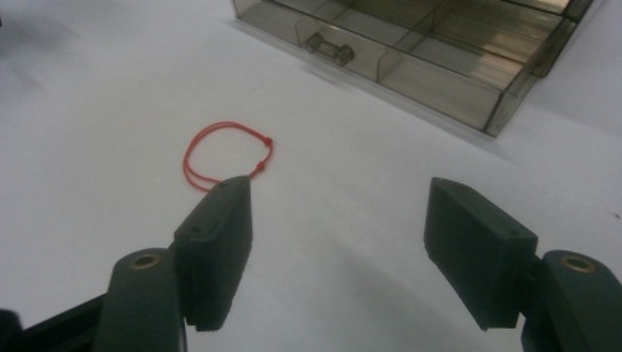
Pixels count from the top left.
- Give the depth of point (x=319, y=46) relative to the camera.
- It's roughly 0.214 meters from the lens.
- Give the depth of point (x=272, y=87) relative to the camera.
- It's roughly 0.223 meters from the lens.
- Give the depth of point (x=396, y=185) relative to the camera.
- It's roughly 0.169 meters from the lens.
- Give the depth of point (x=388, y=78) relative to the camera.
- It's roughly 0.200 meters from the lens.
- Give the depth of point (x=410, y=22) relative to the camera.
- It's roughly 0.241 meters from the lens.
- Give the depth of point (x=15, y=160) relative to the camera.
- It's roughly 0.206 meters from the lens.
